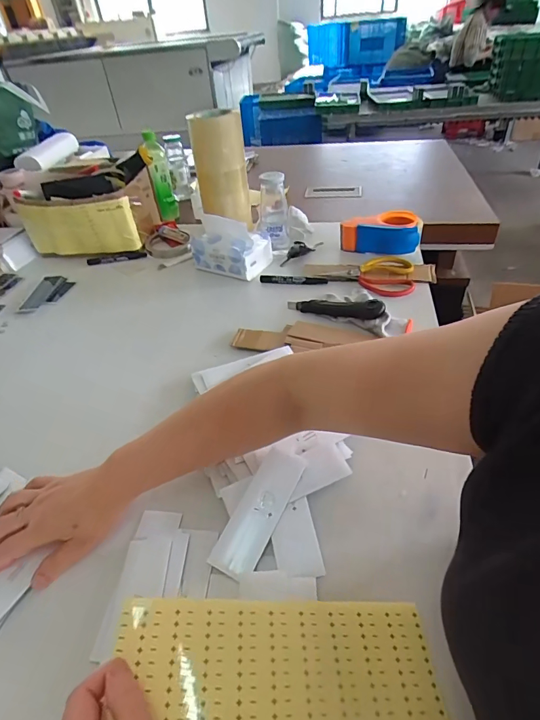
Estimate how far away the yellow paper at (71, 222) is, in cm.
89.4
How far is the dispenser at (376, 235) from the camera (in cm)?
84.7
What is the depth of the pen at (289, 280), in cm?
78.1
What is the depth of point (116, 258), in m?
0.907
